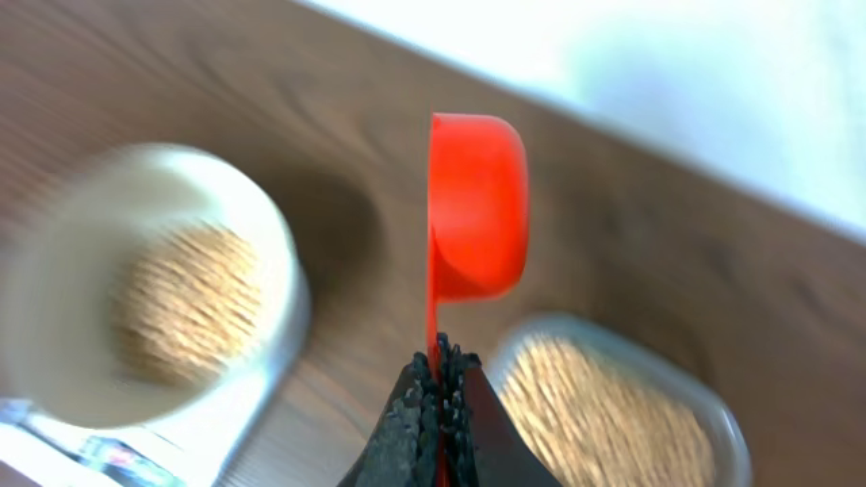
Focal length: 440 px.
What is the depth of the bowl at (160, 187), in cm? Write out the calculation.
Actual size ≈ 15.7 cm
Edge pixels: (76, 181), (204, 396)
Apparent size = √((204 - 76)² + (396 - 181)²) = 250 px
Distance = focal length × actual size / apparent size = 440 × 15.7 / 250 = 27.6 cm
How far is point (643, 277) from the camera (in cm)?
37.3
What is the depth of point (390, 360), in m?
0.340
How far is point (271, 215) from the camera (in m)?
0.266
